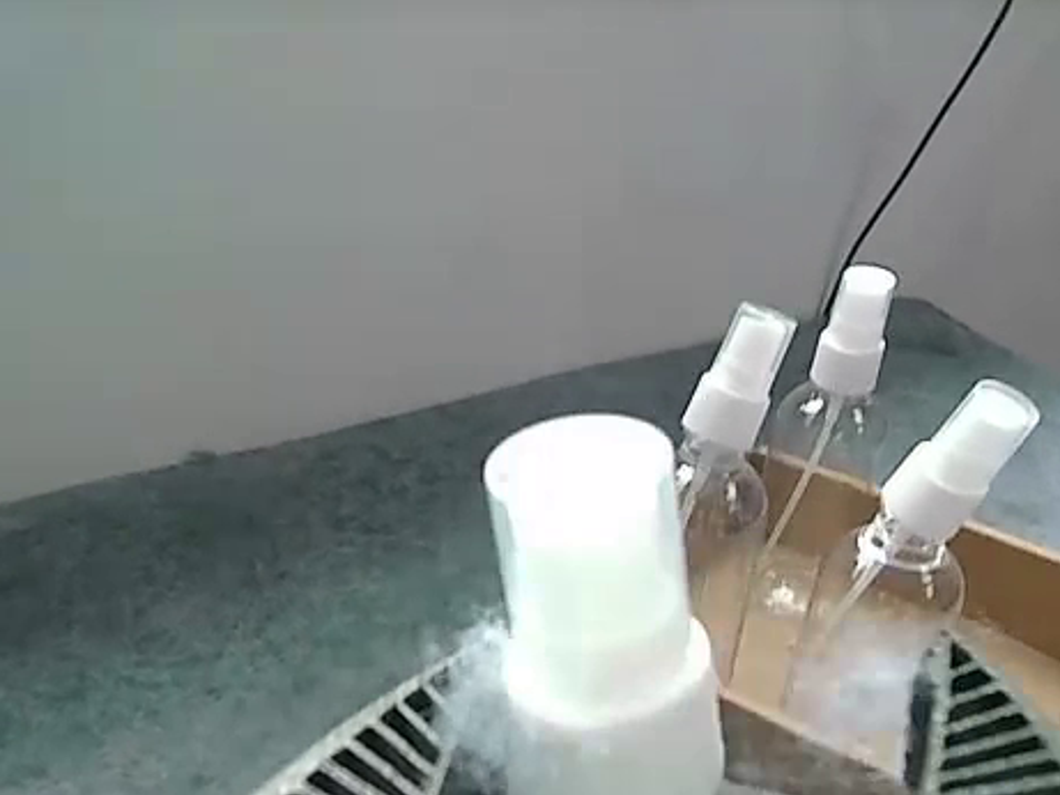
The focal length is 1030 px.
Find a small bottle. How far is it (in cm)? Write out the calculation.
Position in the image: (890, 584)
Edges: (845, 540), (963, 585)
Apparent span = √((963 − 845)² + (585 − 540)²) = 126 px
Actual span ≈ 3.6 cm
Depth = focal length × actual span / apparent span = 1030 × 3.6 / 126 = 29.4 cm
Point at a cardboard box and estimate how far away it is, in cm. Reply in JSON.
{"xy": [1042, 619], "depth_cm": 40.6}
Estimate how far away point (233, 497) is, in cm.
46.8
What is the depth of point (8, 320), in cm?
41.0
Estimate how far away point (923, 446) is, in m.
0.277
